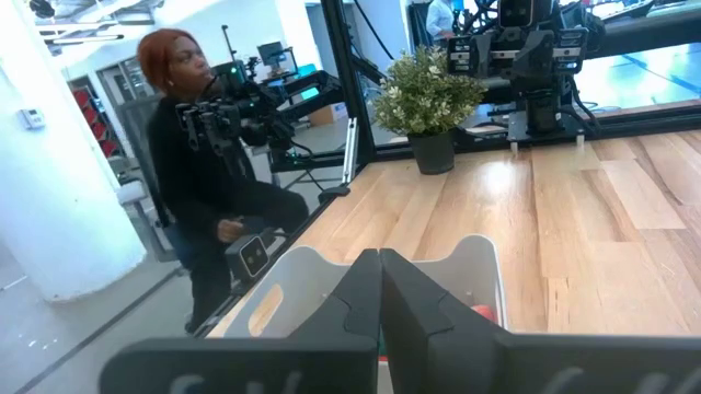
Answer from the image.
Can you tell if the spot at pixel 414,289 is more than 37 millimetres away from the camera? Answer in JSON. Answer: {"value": true}
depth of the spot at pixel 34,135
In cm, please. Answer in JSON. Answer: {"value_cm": 206.6}
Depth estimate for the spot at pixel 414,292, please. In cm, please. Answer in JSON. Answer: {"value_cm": 7.5}
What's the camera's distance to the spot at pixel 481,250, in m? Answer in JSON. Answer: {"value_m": 0.290}
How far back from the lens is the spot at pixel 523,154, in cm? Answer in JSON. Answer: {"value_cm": 63.8}
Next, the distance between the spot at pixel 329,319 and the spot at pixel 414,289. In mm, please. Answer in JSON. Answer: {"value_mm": 22}
